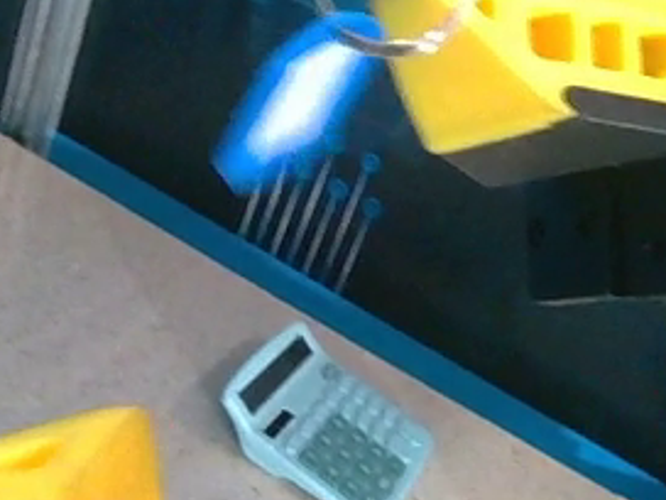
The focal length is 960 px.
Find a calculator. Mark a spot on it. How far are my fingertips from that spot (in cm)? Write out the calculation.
Where the fingertips would meet: at (455, 464), depth ≈ 9.3 cm
Calculator: at (309, 420), depth ≈ 68.1 cm
Ahead = object depth - fingertip depth = 68.1 - 9.3 = 58.8 cm
Right of the fingertips ≈ -9.7 cm
Down from the fingertips ≈ 18.5 cm
Distance = sqrt(ahead^2 + right^2 + down^2) = sqrt(58.8^2 + (-9.7)^2 + 18.5^2) = 62.4 cm
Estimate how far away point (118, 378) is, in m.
0.68
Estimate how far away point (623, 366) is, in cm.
81.5
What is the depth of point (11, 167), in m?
0.86
